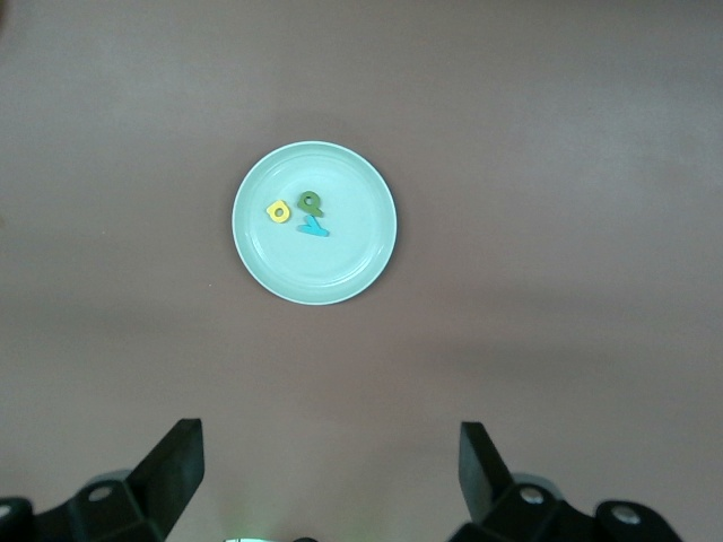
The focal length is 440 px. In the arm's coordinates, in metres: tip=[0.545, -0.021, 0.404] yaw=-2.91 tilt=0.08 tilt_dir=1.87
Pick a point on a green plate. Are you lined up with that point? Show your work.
Green plate: at (339, 273)
Where the gripper would land: (350, 256)
Offset right in the image ≈ -0.014 m
Offset up in the image ≈ -0.022 m
Image right, in the arm's axes = (cos(yaw), sin(yaw)) = (cos(-2.91), sin(-2.91)) = (-0.973, -0.230)
Image up, in the arm's axes = (-sin(yaw), cos(yaw)) = (0.230, -0.973)
Move = offset right × image right + offset up × image up = -0.014 × (-0.973, -0.230) + (-0.022) × (0.230, -0.973) = (0.009, 0.025) m
New position = tip + move = (0.545, -0.021) + (0.009, 0.025) = (0.554, 0.004) m
Length of the move = √(0.009² + 0.025²) = 0.027 m
Lined up (within 0.02 m)? 0.027 ≥ 0.02, so no
